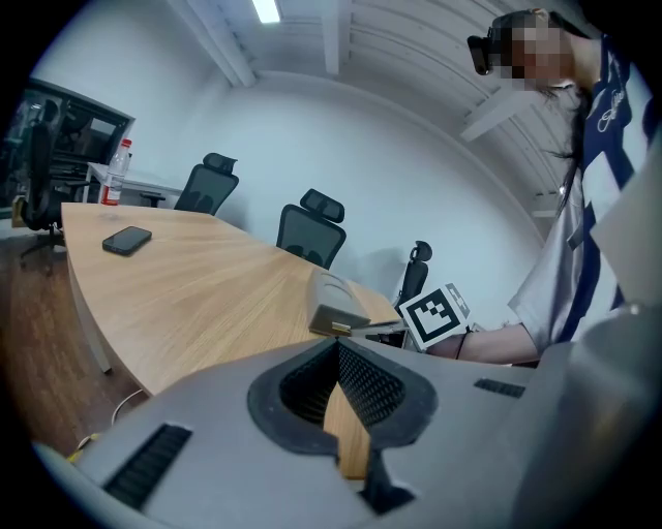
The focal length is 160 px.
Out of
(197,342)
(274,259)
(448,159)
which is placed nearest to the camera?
(197,342)

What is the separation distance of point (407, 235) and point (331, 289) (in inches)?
59.16

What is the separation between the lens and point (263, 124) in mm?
1380

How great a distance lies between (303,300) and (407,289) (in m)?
1.257

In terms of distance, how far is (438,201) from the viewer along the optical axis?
1.509 m

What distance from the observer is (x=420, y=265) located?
1.194 meters

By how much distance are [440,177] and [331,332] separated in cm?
202.1

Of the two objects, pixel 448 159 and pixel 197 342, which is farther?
pixel 448 159

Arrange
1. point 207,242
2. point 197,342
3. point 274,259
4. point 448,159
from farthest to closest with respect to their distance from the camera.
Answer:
1. point 448,159
2. point 274,259
3. point 207,242
4. point 197,342

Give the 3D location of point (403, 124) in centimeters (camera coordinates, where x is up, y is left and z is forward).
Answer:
(157.5, -80.9, 134.1)

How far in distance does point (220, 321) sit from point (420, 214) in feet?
6.120

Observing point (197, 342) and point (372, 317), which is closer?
point (197, 342)

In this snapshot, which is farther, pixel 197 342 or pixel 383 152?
pixel 383 152

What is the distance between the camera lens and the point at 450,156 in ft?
4.548

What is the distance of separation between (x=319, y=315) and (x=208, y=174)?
1605mm

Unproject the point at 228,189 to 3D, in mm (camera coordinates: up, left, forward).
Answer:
(621, 891, 1114)

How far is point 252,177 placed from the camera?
1.503 m

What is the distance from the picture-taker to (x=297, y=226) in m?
1.092

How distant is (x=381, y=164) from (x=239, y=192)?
1589 mm

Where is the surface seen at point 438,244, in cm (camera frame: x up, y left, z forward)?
(20.7, -121.5, 160.0)

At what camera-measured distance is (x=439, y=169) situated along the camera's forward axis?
143.2 centimetres

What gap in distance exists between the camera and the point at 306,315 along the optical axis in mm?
345

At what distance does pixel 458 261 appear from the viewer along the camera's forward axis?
1.626 m
